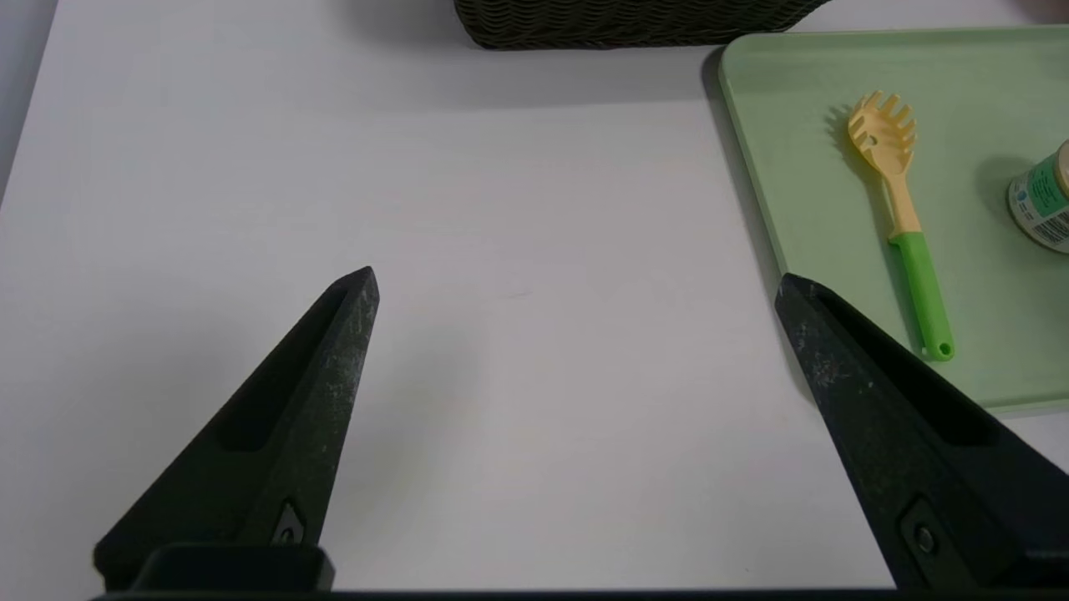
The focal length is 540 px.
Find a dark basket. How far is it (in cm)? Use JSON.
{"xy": [506, 23], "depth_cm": 33.1}
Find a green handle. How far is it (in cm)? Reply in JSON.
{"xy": [911, 243], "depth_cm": 30.7}
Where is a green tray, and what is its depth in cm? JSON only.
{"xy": [981, 78], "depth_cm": 38.0}
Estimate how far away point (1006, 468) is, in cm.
7.2
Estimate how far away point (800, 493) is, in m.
0.263
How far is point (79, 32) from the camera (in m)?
0.342
